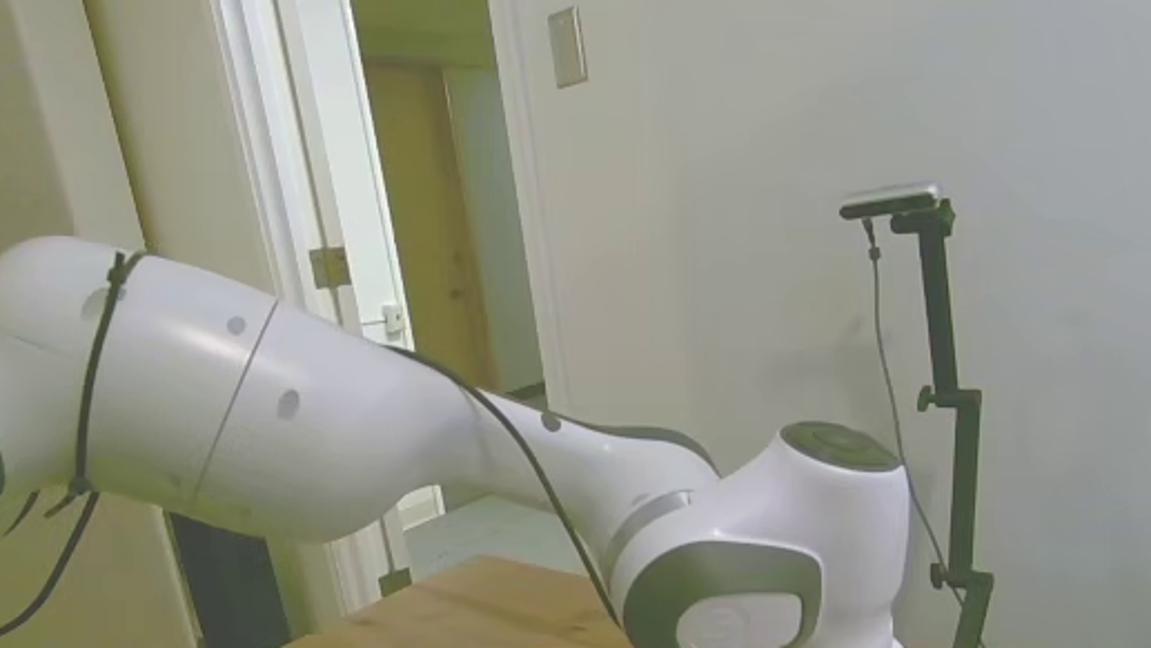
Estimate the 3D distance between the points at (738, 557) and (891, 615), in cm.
12.7
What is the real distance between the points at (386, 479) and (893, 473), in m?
0.263
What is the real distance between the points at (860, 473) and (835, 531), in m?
0.034
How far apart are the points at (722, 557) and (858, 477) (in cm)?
8.4
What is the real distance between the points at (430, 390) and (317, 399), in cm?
7.9
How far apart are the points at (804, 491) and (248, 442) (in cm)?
27.3
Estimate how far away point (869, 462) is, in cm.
46.2
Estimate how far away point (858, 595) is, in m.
0.483
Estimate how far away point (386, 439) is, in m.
0.394
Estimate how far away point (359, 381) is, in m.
0.385
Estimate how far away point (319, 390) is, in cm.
37.1
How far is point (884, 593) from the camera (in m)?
0.490
